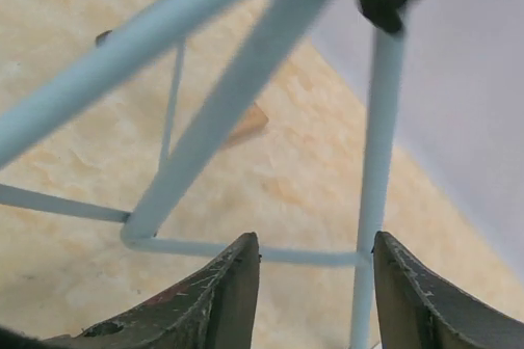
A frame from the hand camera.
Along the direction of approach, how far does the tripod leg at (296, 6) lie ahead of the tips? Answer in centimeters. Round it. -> 8
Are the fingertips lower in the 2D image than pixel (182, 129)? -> yes
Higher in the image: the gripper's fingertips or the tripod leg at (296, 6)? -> the tripod leg at (296, 6)
